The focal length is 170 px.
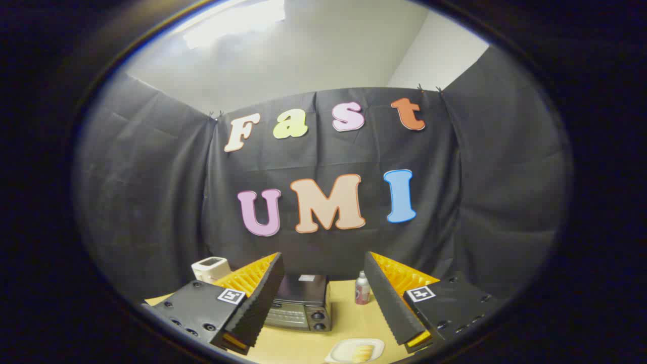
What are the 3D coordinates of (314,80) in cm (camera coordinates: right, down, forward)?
(-14.9, -139.6, 148.6)

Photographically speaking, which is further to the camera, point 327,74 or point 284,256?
point 327,74

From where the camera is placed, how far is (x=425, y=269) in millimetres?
721

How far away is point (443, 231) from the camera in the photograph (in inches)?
28.75

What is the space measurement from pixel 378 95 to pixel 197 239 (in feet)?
5.331

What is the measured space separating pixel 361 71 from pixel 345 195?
5.731ft

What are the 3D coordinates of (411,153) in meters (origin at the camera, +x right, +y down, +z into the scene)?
(0.453, -0.218, 0.797)

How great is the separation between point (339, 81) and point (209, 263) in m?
2.273

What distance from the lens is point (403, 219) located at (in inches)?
30.00

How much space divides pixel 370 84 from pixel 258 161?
1.783 m

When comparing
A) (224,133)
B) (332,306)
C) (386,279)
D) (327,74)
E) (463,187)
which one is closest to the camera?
(386,279)

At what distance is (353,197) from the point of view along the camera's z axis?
806mm

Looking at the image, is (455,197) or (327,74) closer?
(455,197)

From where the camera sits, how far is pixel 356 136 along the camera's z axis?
857 millimetres

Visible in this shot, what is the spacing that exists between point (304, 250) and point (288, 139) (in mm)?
717

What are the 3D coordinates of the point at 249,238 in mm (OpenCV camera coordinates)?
(-455, 337, 853)

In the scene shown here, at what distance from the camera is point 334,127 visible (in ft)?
2.898

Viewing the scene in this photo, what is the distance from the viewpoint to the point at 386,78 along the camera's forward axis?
1506 millimetres

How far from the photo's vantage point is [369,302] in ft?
1.695

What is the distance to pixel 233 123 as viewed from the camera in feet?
3.315

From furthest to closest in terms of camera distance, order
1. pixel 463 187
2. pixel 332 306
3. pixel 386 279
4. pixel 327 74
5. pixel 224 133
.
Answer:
pixel 327 74 → pixel 224 133 → pixel 463 187 → pixel 332 306 → pixel 386 279

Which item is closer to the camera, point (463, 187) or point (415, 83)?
point (463, 187)

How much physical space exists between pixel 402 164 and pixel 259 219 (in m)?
0.847
